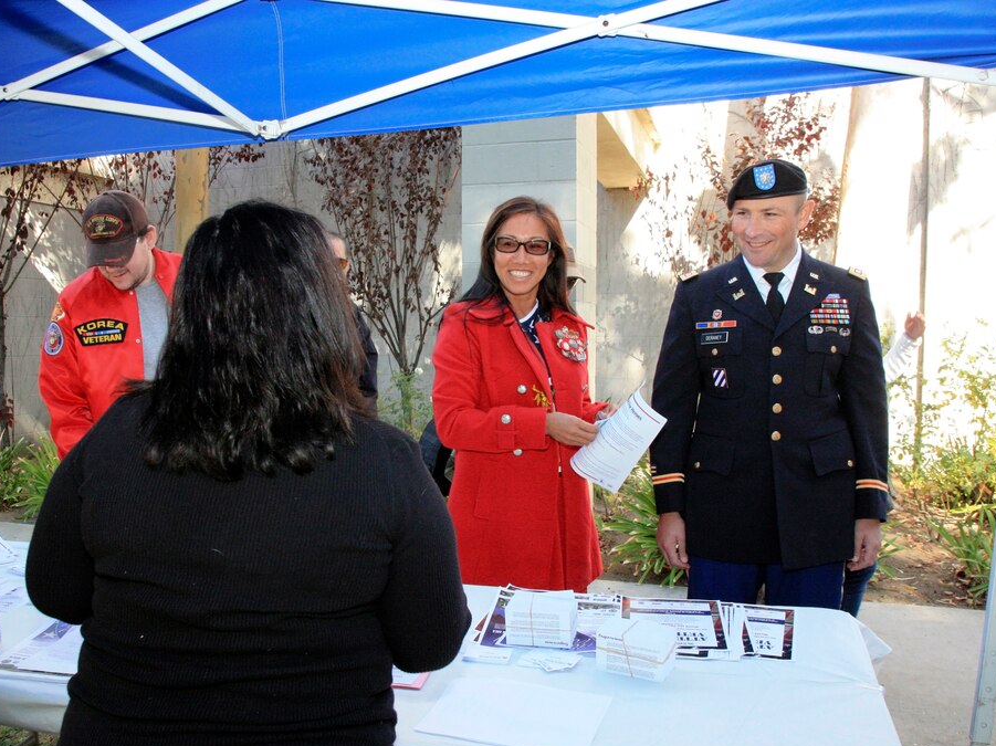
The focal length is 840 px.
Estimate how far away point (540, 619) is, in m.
1.98
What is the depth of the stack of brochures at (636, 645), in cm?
180.1
